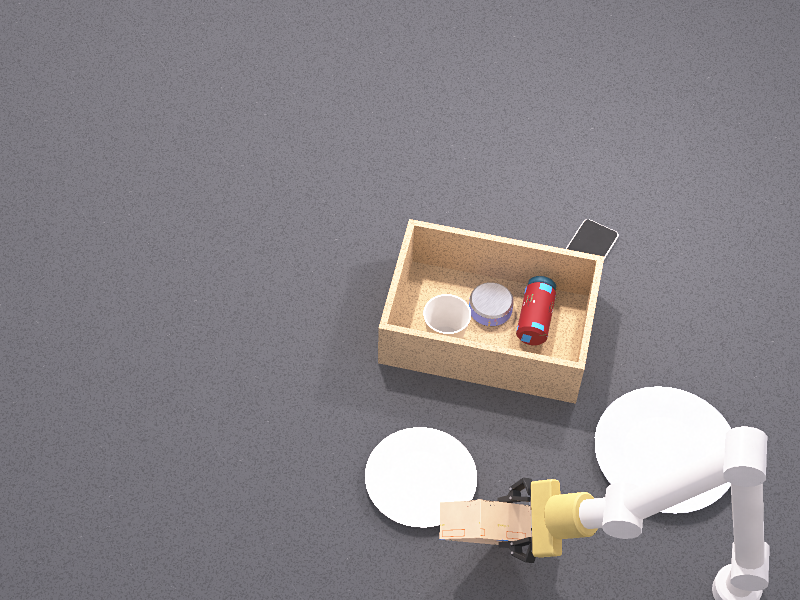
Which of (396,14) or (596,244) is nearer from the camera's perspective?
(596,244)

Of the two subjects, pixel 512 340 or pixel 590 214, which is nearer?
pixel 512 340

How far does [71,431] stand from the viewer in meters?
2.627

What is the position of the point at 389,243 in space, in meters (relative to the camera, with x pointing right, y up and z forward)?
(-0.021, 0.113, 2.890)

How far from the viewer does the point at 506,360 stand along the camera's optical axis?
2622 millimetres

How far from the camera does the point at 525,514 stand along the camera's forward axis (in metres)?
2.424

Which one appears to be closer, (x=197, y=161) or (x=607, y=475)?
(x=607, y=475)

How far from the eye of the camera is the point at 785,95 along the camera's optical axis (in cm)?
315.0

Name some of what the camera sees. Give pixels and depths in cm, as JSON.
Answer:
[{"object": "cup", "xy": [447, 316], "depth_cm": 275.1}, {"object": "plate", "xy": [419, 475], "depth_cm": 258.9}]

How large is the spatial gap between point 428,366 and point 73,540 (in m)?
0.714

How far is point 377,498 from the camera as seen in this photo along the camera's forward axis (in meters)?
2.548

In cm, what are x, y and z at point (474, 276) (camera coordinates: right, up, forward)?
(14.7, 4.6, 284.5)

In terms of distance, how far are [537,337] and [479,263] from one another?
0.660 ft

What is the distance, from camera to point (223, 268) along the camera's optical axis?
9.333ft

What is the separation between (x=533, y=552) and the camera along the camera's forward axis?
92.36 inches

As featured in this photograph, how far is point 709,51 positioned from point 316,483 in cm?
138.0

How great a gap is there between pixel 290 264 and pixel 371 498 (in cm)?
54.9

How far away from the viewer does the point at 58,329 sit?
9.031ft
